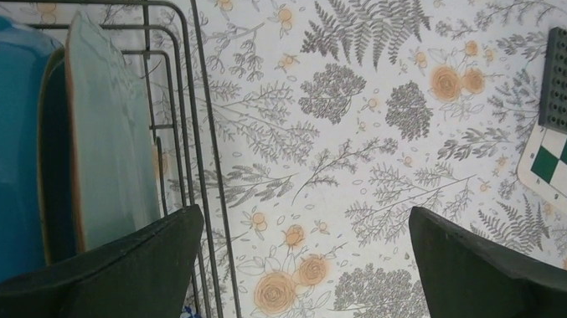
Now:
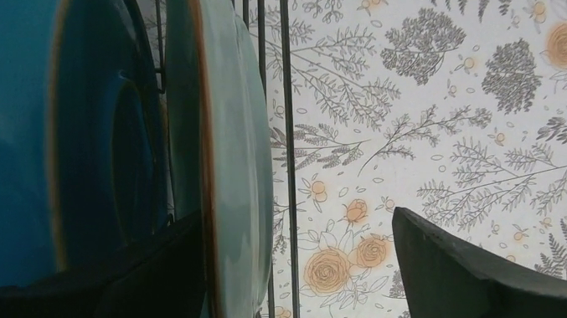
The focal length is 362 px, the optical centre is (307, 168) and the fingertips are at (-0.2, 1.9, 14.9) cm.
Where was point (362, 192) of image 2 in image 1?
[297, 218]
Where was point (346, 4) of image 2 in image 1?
[265, 65]
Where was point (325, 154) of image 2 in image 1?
[261, 189]
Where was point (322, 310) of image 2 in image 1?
out of view
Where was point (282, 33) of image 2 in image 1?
[208, 90]
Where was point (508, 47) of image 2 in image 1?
[402, 88]
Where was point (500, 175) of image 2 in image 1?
[413, 191]
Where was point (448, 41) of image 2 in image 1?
[353, 87]
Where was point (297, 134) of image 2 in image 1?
[235, 174]
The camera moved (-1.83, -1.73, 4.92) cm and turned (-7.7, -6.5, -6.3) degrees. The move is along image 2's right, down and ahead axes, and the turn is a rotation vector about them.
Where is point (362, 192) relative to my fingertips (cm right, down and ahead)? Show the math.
In image 1: (297, 218)
Lens distortion: small
Corrected for the turn = (297, 218) rotated by (7.7, 6.5, 6.3) degrees = (335, 170)
Parallax in x = 335 − 362 = -27 px
Pixels from centre = 335 − 307 = 28 px
Depth = (focal length × move right − pixels from centre × move ahead) / parallax = (362 × (-1.83) − 28 × 4.92) / (-27) = (-662.46 − 137.76) / (-27) = -800.22 / (-27) = 29.6 cm
Right of the camera = (x − centre x) × depth / focal length = (362 − 307) × 29.6 / 362 = 4.5 cm
Down from the camera = (y − centre y) × depth / focal length = (192 − 168) × 29.6 / 362 = 2.0 cm
From the fingertips = (right, down, depth) − fingertips = (4.5, 2.0, 29.6) − (-0.2, 1.9, 14.9) = (4.7, 0.1, 14.7) cm
Would the fingertips close on that exact spot? no
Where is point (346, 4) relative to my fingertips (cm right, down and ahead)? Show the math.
In image 1: (265, 65)
Lens distortion: small
Corrected for the turn = (265, 65) rotated by (7.7, 6.5, 6.3) degrees = (320, 9)
Parallax in x = 320 − 346 = -26 px
Pixels from centre = 320 − 307 = 13 px
Depth = (focal length × move right − pixels from centre × move ahead) / parallax = (362 × (-1.83) − 13 × 4.92) / (-26) = (-662.46 − 63.96) / (-26) = -726.42 / (-26) = 27.9 cm
Right of the camera ≈ 3.0 cm
Down from the camera ≈ -12.8 cm
From the fingertips = (right, down, depth) − fingertips = (3.0, -12.8, 27.9) − (-0.2, 1.9, 14.9) = (3.2, -14.7, 13.0) cm
Would the fingertips close on that exact spot? no
